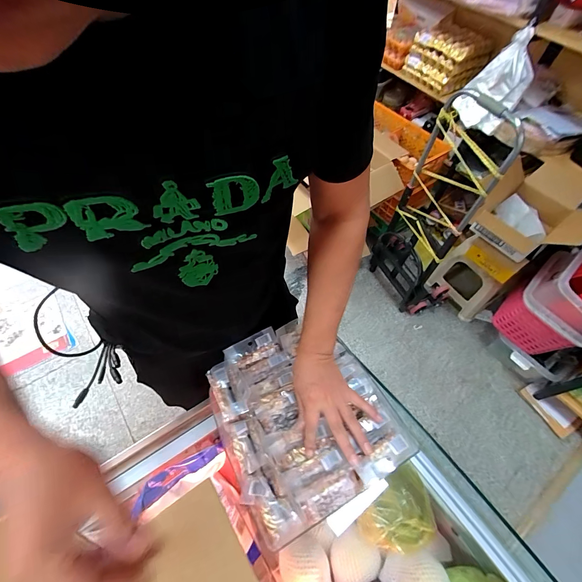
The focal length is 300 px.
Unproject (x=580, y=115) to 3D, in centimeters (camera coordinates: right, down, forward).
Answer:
(123.1, -74.7, 125.9)

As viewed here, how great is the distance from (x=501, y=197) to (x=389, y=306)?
69.8cm

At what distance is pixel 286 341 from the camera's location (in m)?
0.569

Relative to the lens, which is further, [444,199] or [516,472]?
[444,199]

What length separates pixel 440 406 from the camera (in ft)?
4.345

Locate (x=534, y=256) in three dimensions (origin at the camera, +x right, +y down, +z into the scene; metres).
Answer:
(0.981, -0.139, 1.191)

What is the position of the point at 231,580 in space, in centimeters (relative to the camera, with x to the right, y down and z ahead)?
(-6.9, 33.7, 34.5)

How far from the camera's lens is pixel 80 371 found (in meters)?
1.361

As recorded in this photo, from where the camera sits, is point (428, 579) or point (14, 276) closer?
point (428, 579)

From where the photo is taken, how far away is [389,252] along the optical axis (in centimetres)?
151.7

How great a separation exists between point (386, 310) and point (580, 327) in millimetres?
750

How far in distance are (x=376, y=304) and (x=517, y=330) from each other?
0.620m

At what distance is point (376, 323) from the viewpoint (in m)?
1.555

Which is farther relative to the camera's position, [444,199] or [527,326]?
[444,199]

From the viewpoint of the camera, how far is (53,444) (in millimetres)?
245

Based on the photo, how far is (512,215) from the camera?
48.13 inches

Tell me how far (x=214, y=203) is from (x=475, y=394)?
5.297 ft

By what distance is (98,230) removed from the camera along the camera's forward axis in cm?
22.8

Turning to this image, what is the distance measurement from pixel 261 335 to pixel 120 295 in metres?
0.290

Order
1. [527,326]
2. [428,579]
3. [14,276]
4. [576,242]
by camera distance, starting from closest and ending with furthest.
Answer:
[428,579], [576,242], [527,326], [14,276]

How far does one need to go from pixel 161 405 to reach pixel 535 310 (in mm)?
1595

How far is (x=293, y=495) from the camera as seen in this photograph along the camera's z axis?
0.404 metres

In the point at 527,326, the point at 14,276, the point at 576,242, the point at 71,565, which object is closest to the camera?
the point at 71,565
